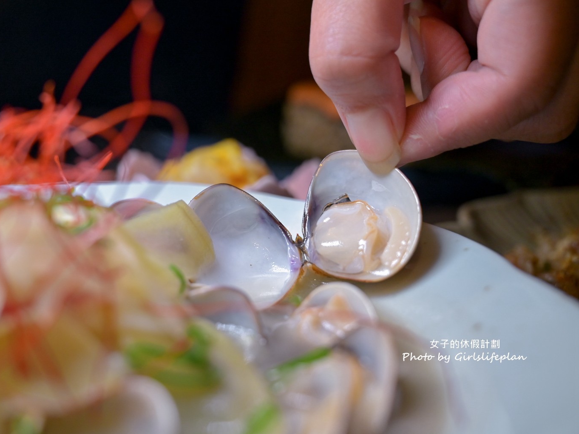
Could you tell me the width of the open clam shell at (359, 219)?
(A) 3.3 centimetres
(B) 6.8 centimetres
(A)
